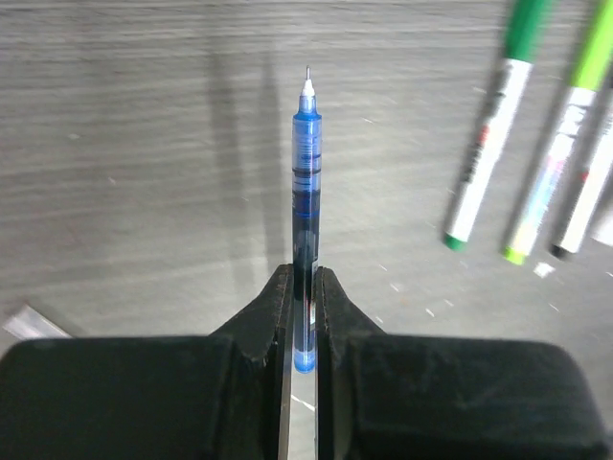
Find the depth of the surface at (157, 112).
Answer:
Judging by eye, the surface at (157, 112) is 6.2 inches from the camera.
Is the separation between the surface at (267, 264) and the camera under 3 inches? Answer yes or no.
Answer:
No.
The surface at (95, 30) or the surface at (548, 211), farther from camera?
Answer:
For the surface at (95, 30) versus the surface at (548, 211), the deeper object is the surface at (548, 211).
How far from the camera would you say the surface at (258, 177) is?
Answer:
The image puts the surface at (258, 177) at a depth of 7.0 inches.
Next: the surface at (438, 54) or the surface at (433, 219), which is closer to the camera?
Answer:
Between the surface at (438, 54) and the surface at (433, 219), the one closer to the camera is the surface at (438, 54).
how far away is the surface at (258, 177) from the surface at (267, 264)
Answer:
The 3D distance between the surface at (267, 264) and the surface at (258, 177) comes to 1.8 inches.
